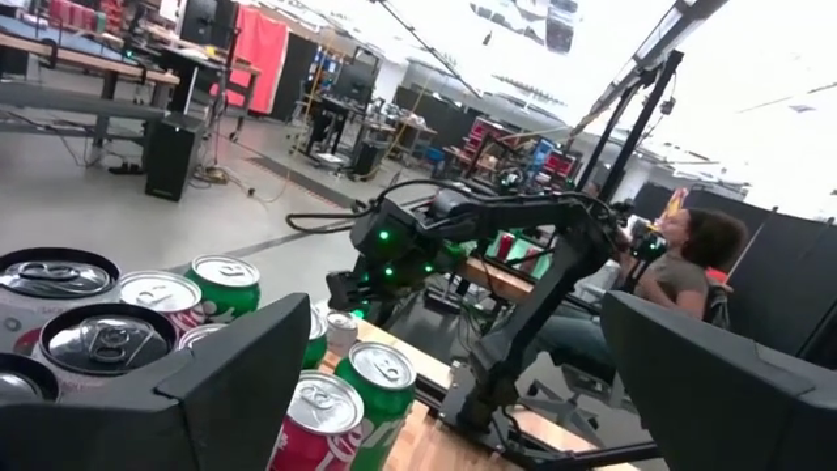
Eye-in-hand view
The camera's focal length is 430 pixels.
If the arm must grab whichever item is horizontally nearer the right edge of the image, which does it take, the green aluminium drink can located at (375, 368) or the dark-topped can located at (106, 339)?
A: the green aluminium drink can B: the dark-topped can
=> A
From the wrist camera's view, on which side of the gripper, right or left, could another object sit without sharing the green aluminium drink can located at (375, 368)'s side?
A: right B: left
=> A
